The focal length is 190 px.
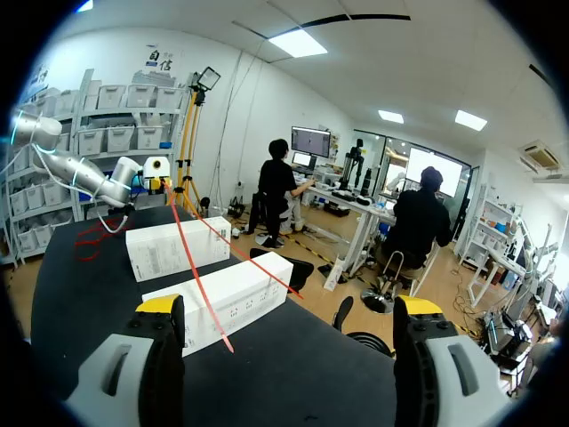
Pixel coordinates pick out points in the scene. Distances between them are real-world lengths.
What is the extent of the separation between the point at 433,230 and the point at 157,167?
1.53m

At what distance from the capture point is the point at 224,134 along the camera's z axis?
97.52 inches

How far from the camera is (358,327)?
1.22 m

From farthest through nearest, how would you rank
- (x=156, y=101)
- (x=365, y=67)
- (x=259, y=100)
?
(x=259, y=100)
(x=365, y=67)
(x=156, y=101)

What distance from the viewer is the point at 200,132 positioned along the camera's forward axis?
216.5 cm

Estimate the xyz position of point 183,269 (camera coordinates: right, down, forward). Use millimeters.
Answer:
(-270, 131, 411)

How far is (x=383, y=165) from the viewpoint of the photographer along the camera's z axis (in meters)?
5.22

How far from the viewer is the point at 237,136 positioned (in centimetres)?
266.5

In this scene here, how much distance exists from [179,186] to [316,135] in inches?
71.02

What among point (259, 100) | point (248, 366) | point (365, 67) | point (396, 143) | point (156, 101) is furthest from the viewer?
point (396, 143)

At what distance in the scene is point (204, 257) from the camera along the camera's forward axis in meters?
0.45

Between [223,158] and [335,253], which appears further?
[223,158]

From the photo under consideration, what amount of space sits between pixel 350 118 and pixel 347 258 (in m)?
4.96

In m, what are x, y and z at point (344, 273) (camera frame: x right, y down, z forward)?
(0.597, 0.604, 1.909)

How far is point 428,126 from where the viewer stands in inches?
121.41

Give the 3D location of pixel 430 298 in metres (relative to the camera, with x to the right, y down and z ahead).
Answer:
(1.652, 0.943, 1.576)

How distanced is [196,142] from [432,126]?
4.72m

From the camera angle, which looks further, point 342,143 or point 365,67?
point 342,143

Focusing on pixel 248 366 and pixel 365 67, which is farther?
pixel 365 67

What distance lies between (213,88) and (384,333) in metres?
3.38

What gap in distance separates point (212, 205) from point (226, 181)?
0.44 metres

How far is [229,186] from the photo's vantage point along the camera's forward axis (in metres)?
2.93

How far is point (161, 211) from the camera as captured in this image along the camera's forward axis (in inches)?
27.43
